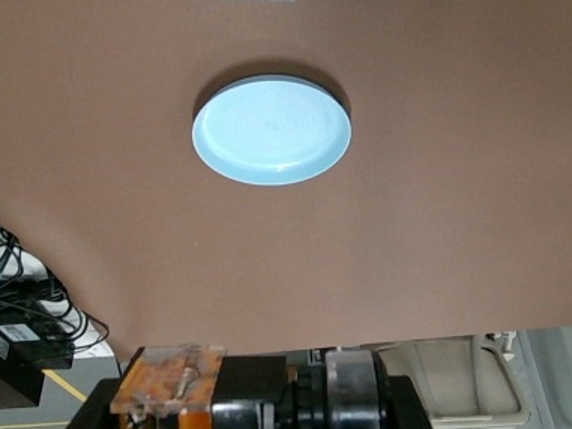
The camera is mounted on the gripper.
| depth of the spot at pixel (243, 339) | 1.252 meters |
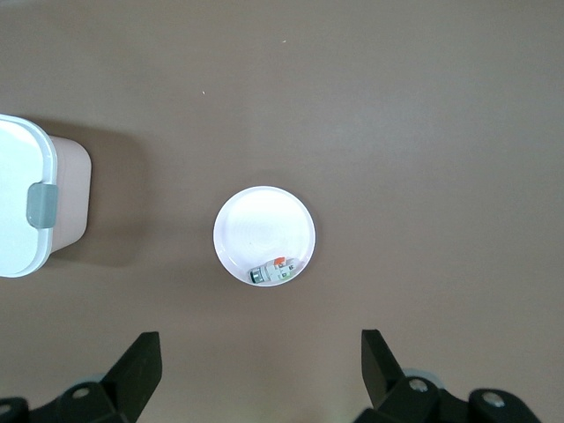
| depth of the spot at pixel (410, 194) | 0.613 meters |
